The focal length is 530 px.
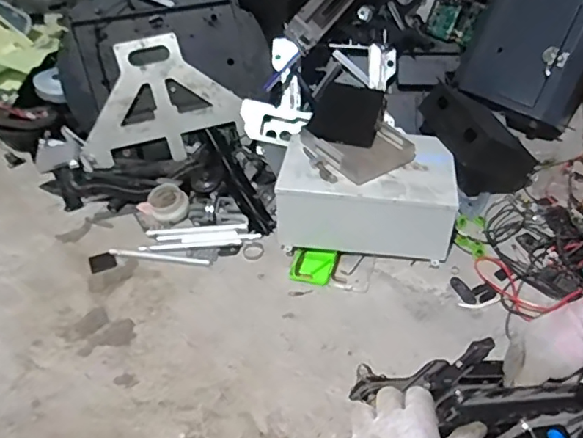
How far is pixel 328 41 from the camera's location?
1.525 metres

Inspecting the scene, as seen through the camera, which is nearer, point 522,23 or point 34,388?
point 34,388

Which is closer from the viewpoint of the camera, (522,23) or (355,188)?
(355,188)

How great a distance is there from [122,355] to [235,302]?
0.256m

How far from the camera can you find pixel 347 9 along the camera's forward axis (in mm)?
1543

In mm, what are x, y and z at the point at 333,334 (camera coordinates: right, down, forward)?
(98, 258, 1200)

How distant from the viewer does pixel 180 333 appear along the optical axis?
1.235 m

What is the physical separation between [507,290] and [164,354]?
806mm

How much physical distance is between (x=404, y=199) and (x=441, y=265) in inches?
9.05

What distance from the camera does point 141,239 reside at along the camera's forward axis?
1.446 meters

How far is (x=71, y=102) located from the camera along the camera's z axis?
62.25 inches

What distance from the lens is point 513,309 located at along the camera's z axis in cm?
121.0

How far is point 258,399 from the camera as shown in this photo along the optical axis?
1.111 metres

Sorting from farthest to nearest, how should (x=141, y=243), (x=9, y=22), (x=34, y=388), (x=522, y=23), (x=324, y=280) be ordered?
(x=9, y=22) > (x=522, y=23) > (x=141, y=243) > (x=324, y=280) > (x=34, y=388)

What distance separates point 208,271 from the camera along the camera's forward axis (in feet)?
4.483

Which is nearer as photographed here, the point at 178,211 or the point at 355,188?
the point at 355,188

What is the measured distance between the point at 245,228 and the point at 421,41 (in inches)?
29.74

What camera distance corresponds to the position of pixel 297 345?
1188 mm

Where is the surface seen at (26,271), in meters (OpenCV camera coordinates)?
(-0.622, 0.123, 1.391)

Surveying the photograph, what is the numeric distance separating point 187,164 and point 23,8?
1390mm

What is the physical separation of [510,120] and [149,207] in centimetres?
116.7

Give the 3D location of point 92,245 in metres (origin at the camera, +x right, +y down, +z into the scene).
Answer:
(-0.496, 0.064, 1.448)

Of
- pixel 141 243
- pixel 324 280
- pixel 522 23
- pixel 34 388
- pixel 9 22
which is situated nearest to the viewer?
pixel 34 388
